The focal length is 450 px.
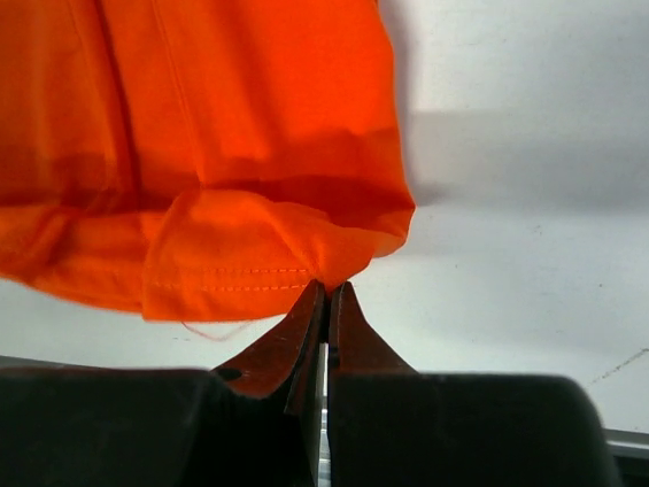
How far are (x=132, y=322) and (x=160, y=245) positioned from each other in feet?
0.43

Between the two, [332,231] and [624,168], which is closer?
[332,231]

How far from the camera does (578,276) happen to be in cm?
20.2

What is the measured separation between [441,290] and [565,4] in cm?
13.1

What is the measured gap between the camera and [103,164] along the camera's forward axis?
0.22 meters

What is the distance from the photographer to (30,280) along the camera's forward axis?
0.668 feet

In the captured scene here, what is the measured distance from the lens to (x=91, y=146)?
219 mm

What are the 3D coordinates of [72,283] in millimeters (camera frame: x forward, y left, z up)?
(200, 109, -17)

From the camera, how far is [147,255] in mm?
179

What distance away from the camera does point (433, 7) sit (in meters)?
0.17

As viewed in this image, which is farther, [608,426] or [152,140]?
[608,426]

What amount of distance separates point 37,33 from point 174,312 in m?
0.14

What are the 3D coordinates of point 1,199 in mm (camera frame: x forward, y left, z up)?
(245, 171, 24)

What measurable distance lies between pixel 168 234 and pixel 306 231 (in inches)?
2.40

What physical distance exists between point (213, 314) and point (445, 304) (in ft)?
0.38

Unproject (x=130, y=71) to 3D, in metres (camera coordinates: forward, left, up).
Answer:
(0.200, 0.085, 0.076)

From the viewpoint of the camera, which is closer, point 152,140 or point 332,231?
point 332,231

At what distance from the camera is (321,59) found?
0.572 feet

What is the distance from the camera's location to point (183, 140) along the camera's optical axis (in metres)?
0.20

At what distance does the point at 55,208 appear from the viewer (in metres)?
0.22

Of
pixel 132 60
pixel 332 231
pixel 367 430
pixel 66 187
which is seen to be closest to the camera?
pixel 367 430

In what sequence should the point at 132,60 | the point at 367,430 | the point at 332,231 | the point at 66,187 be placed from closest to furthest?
the point at 367,430
the point at 332,231
the point at 132,60
the point at 66,187

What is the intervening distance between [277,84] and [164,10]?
0.173 ft
